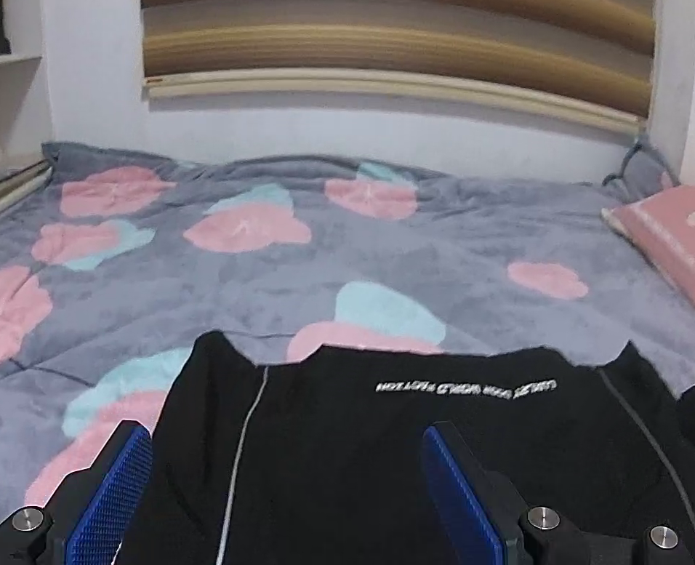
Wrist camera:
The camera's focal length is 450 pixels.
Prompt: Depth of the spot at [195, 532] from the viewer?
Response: ~25.2 centimeters.

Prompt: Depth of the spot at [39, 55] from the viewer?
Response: ~89.1 centimeters.

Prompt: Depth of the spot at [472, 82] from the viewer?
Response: ~101.7 centimeters.

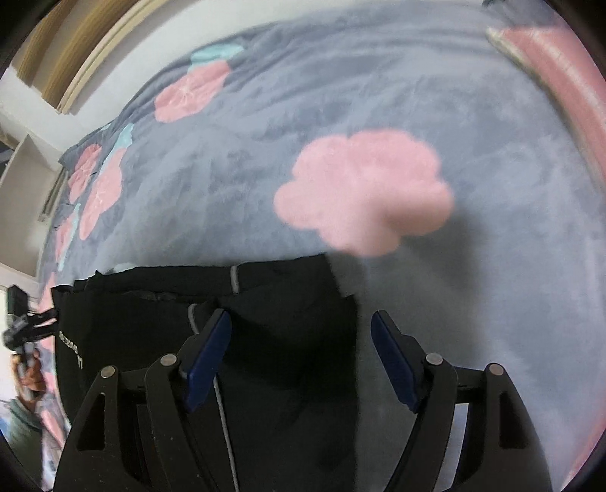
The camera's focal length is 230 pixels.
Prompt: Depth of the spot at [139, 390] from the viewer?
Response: ~5.3 centimeters.

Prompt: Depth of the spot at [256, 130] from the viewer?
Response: ~25.5 centimeters.

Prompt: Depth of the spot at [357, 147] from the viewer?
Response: ~20.2 centimeters.

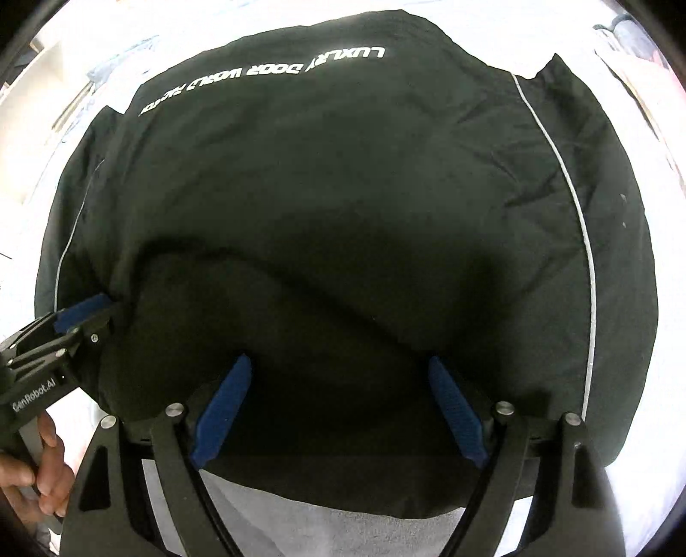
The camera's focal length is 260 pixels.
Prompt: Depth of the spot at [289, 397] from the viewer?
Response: ~11.0 centimeters.

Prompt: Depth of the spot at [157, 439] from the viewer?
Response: ~5.3 centimeters.

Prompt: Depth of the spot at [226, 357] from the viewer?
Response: ~11.4 centimeters.

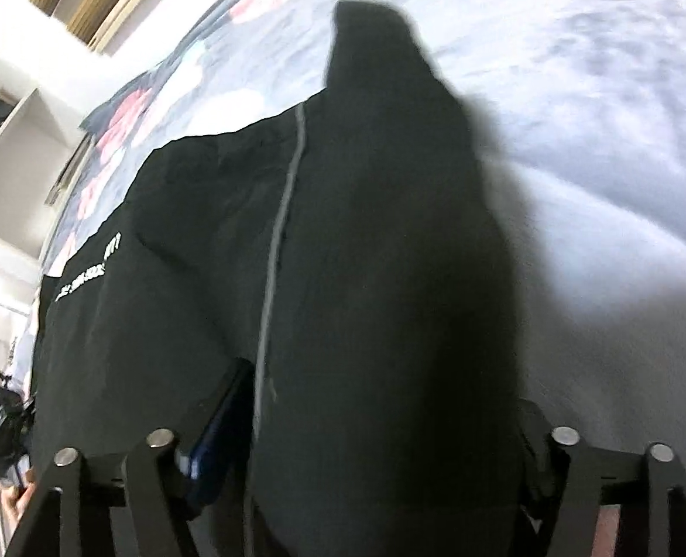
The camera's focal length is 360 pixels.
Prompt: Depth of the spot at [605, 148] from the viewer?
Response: ~13.8 centimeters.

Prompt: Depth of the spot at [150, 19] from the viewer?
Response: ~71.0 centimeters.

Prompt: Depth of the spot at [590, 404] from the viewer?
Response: ~10.7 centimeters.

